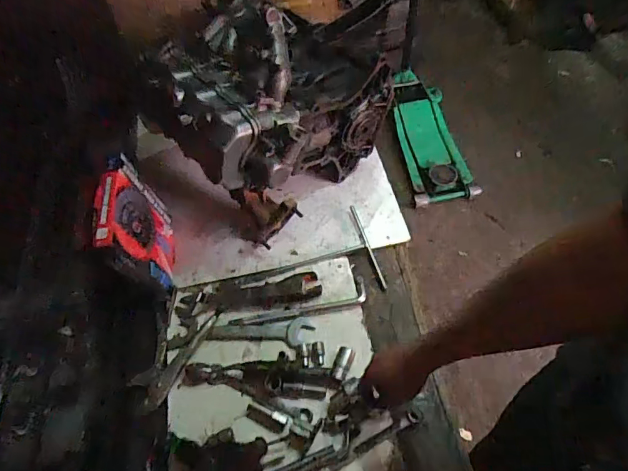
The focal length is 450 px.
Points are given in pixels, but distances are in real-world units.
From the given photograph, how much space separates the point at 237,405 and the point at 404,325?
318mm

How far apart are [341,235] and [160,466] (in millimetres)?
511

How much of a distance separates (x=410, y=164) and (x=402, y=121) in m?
0.173

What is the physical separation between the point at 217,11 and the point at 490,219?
1.261 m

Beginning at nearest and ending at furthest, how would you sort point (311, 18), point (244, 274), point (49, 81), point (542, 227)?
point (49, 81), point (244, 274), point (311, 18), point (542, 227)

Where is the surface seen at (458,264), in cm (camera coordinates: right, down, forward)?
(50.7, 10.2, 157.1)

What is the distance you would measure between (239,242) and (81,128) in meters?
0.346

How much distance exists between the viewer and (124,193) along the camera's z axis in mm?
777

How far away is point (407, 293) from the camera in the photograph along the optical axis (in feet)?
2.736

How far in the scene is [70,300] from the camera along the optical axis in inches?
31.28

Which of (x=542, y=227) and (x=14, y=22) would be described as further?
(x=542, y=227)

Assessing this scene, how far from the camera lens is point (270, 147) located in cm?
70.4

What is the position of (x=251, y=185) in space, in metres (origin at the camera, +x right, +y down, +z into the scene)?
(-0.105, -0.084, 0.748)

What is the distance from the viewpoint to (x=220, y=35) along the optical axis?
762mm

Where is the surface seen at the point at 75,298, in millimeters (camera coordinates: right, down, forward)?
(-428, 113, 798)

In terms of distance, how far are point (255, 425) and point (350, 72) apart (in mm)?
668

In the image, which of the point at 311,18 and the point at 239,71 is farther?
the point at 311,18

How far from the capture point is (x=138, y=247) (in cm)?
77.4

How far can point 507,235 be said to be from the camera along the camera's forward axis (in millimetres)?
1627

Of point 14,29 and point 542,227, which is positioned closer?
point 14,29

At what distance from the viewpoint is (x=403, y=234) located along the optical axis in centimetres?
89.8

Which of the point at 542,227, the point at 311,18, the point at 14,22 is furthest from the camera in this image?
the point at 542,227

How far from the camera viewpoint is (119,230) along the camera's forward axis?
28.95 inches
